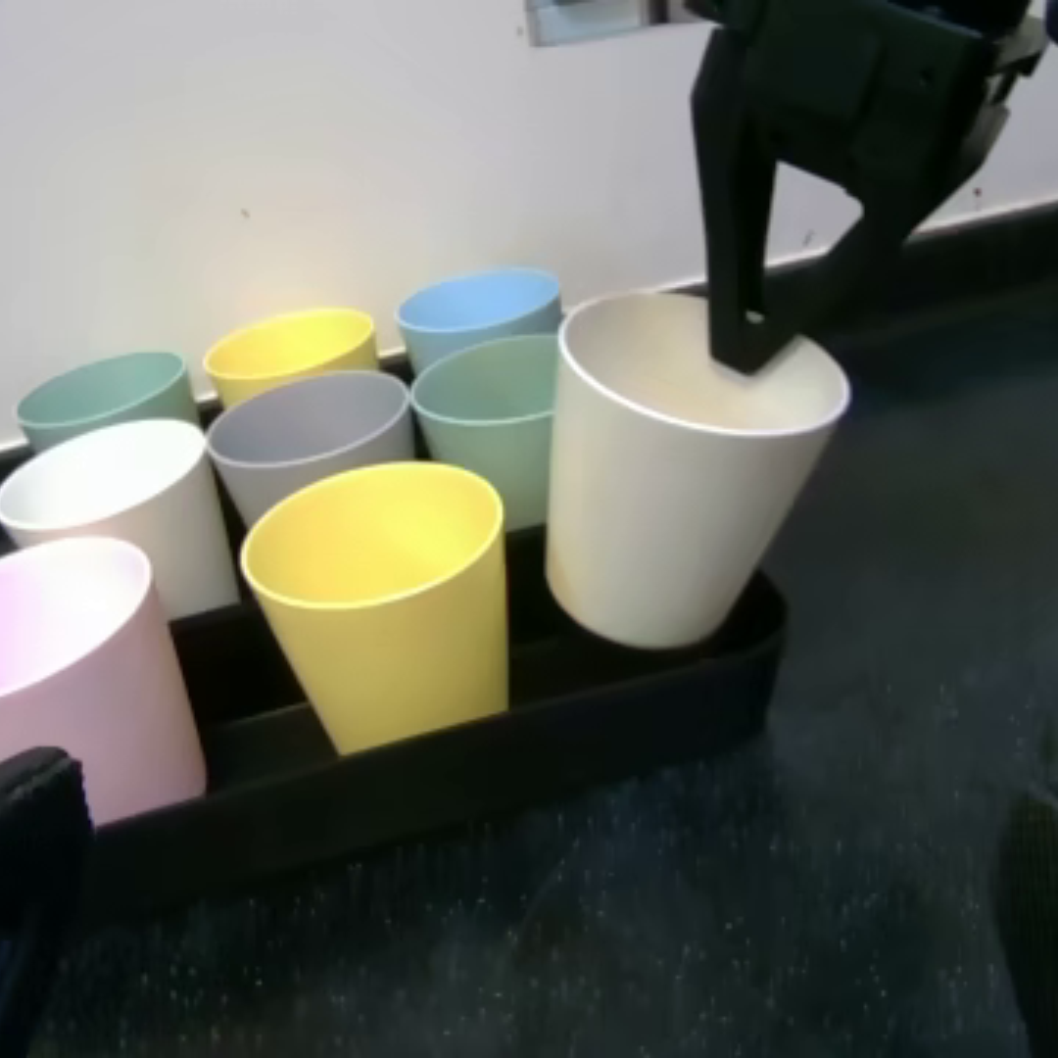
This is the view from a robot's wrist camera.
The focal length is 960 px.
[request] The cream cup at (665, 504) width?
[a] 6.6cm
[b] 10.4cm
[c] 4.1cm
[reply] a
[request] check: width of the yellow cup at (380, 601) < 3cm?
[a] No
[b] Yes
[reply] a
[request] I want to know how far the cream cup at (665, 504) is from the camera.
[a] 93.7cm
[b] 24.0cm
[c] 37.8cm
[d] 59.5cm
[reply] b
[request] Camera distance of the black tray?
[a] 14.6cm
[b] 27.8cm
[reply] b
